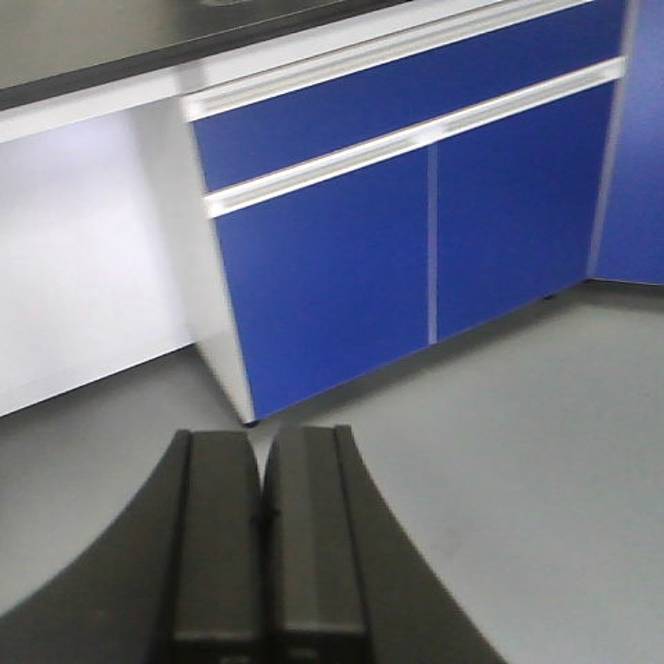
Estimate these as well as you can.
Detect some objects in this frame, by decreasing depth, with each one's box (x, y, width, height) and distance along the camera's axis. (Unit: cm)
1. blue cabinet: [436, 84, 177, 255], 121.1 cm
2. blue cabinet: [216, 151, 211, 267], 112.0 cm

